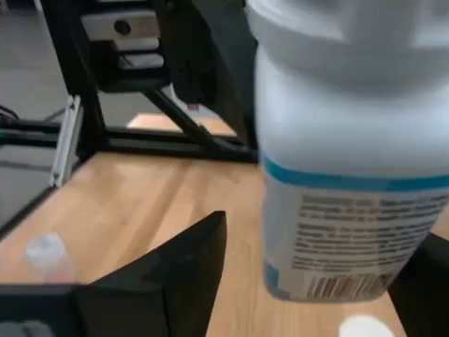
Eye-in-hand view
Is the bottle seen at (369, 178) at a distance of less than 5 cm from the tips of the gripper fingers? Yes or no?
no
